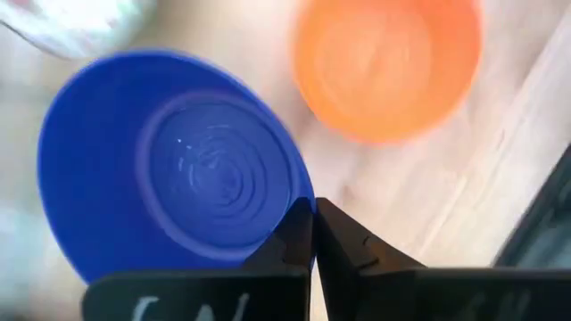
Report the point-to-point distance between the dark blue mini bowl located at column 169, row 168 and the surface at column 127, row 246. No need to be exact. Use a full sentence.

The segment joining the dark blue mini bowl located at column 169, row 168 and the surface at column 127, row 246 has a length of 4cm.

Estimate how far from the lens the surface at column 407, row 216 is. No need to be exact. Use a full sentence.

The distance from the camera to the surface at column 407, row 216 comes out to 26cm.

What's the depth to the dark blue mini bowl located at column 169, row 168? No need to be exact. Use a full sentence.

The depth at the dark blue mini bowl located at column 169, row 168 is 15cm.

